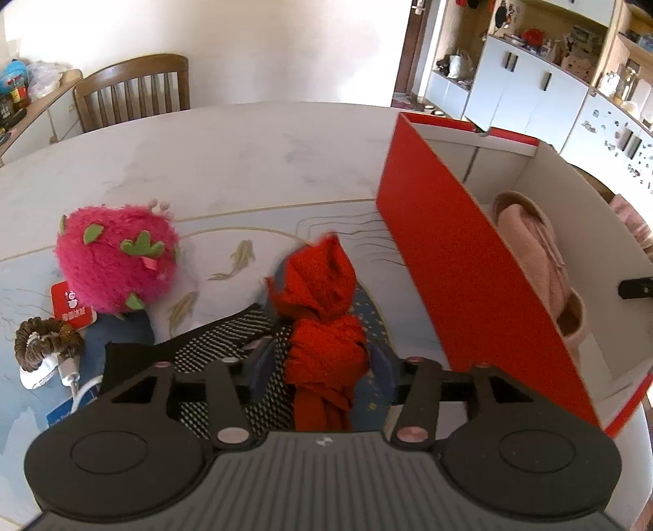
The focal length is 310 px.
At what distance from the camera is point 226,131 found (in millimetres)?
444

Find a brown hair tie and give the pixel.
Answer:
(47, 341)

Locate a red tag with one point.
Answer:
(74, 311)

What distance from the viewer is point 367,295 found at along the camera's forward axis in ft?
0.907

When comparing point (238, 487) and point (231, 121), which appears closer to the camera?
point (238, 487)

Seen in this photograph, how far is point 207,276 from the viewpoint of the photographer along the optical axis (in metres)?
0.272

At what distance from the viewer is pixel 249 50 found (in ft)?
3.180

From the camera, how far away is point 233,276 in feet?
0.901

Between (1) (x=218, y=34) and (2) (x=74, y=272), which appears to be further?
(1) (x=218, y=34)

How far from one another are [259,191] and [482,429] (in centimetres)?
34.2

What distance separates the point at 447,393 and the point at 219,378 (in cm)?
7.9

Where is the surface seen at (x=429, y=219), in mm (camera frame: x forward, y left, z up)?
(242, -88, 44)

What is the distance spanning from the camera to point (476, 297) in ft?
0.639

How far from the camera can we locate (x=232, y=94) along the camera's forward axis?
3.613 feet

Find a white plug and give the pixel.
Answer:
(53, 370)

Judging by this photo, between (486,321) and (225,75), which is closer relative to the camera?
(486,321)

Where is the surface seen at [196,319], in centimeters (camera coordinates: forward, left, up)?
(24.3, 10.8, -4.0)

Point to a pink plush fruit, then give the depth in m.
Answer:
[116, 262], 0.176 m

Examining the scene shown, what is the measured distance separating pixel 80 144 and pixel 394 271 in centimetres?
61.1

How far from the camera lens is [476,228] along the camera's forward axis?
0.182 metres

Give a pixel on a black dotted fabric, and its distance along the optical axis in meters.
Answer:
(229, 339), 0.219 meters

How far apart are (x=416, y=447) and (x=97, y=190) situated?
18.42 inches

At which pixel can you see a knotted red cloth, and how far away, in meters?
[327, 351], 0.146 meters
